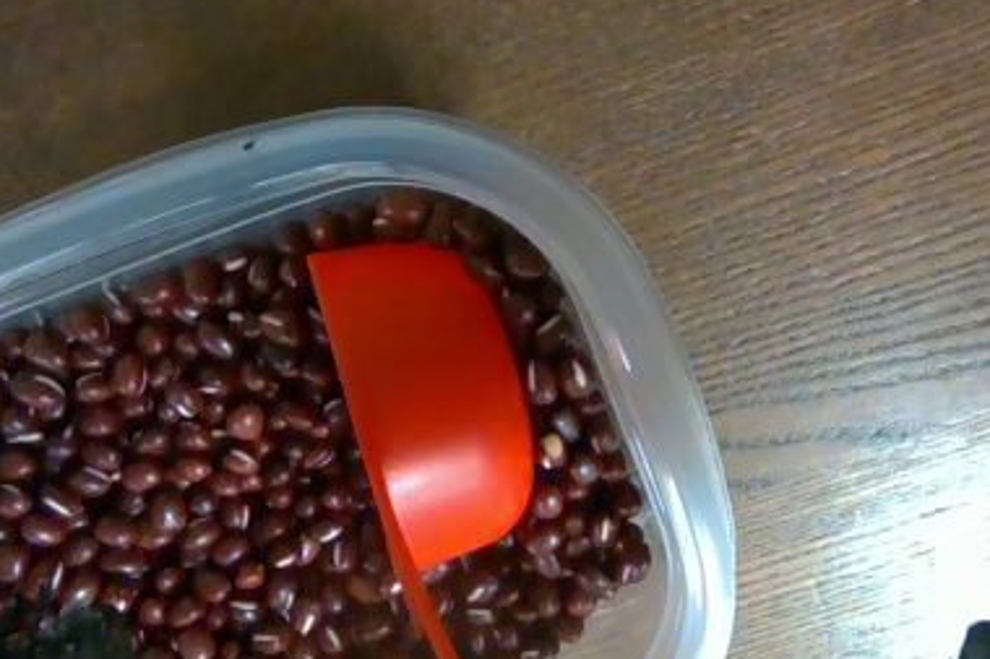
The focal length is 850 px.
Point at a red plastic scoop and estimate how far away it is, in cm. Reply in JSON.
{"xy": [423, 358], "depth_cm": 14.0}
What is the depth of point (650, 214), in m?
0.189
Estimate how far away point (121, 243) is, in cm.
12.3
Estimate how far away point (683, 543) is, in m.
0.129
